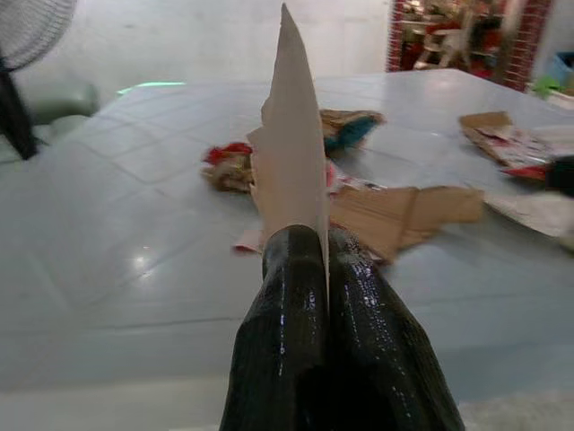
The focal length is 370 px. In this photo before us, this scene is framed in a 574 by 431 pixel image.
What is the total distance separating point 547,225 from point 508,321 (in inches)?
4.70

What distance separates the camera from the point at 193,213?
1.012 feet

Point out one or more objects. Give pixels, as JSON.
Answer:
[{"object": "thin pale wrapper sheet", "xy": [291, 153]}]

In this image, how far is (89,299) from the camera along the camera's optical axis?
8.70 inches

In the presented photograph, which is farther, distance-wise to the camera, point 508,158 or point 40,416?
point 508,158

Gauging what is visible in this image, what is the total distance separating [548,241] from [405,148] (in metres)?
0.201

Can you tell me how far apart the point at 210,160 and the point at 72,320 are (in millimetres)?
179

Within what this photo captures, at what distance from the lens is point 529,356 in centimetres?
18.4

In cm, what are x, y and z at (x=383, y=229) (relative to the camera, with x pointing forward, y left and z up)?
(25.8, -6.6, -1.0)

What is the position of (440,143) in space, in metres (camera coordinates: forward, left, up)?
(0.443, -0.184, 0.087)

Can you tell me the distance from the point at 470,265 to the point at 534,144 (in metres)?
0.267

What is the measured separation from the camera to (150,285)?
0.230 meters

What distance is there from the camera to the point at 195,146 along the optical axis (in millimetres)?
460

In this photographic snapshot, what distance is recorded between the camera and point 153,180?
0.370m

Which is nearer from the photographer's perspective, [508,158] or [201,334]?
[201,334]

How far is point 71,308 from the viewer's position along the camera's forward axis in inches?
8.44

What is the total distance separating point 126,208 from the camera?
12.57 inches

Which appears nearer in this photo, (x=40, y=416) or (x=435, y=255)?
(x=40, y=416)
